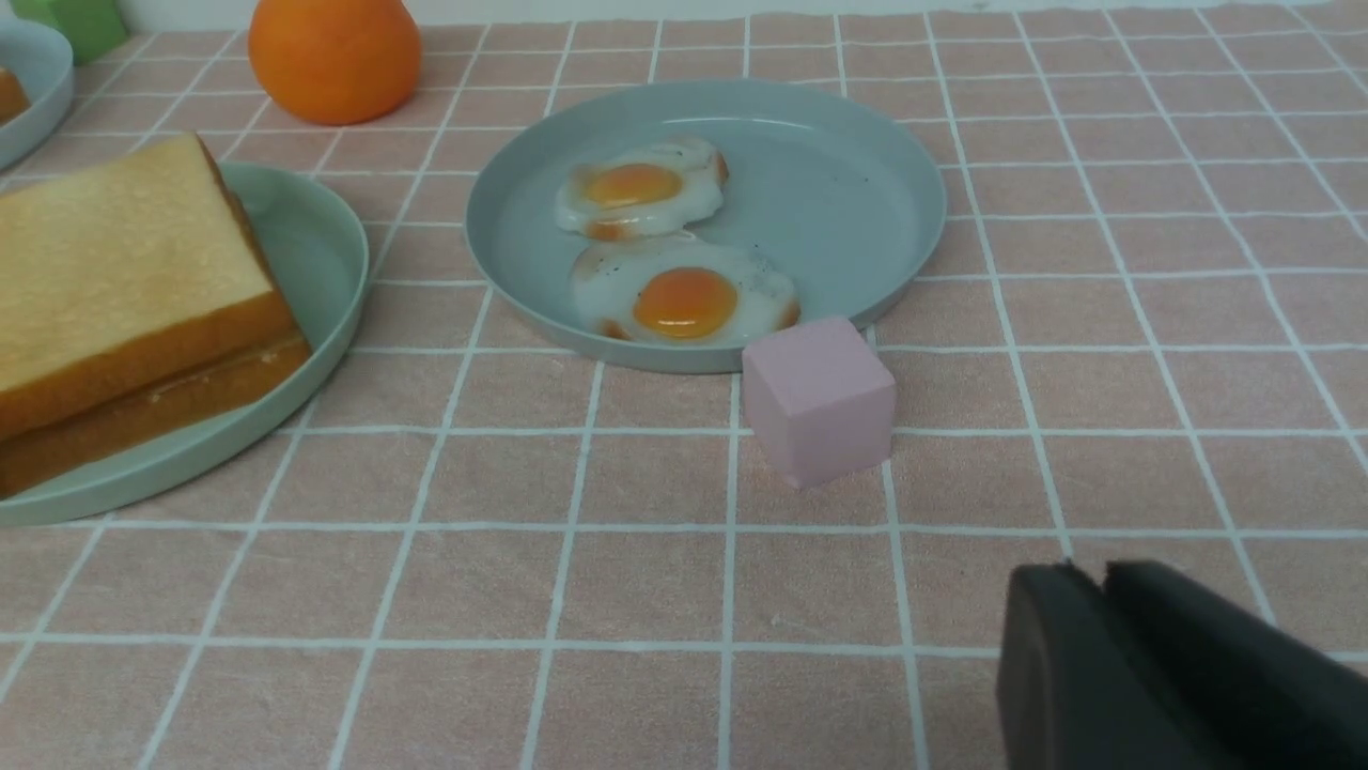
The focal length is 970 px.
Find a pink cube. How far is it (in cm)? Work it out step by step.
Location: (817, 396)
Edges: (795, 326), (845, 474)
Size in the image = √((845 − 795)² + (474 − 326)²) = 156 px
True size ≈ 4.8 cm
Distance from the camera = focal length × true size ÷ size in the image = 970 × 4.8 ÷ 156 = 29.8 cm
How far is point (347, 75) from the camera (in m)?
0.447
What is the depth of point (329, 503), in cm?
30.1
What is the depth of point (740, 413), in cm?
32.0
